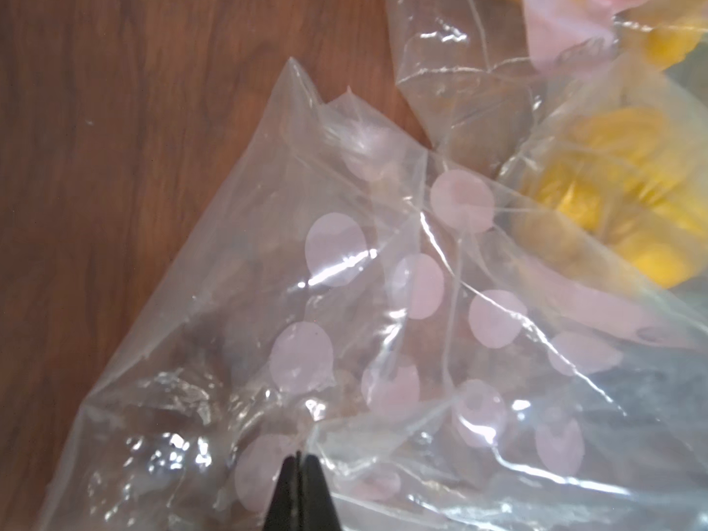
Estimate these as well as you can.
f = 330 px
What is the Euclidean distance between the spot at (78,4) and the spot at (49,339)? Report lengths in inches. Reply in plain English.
Straight-line distance, the spot at (78,4) to the spot at (49,339): 3.3 inches.
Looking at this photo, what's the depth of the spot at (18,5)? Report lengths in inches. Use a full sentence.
The spot at (18,5) is at a depth of 2.8 inches.
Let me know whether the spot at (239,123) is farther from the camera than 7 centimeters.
Yes.
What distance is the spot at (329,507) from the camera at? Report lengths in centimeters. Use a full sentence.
The camera is separated from the spot at (329,507) by 6.9 centimeters.
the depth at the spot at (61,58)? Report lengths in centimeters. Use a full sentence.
The distance between the lens and the spot at (61,58) is 7.6 centimeters.
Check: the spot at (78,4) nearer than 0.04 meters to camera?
No.
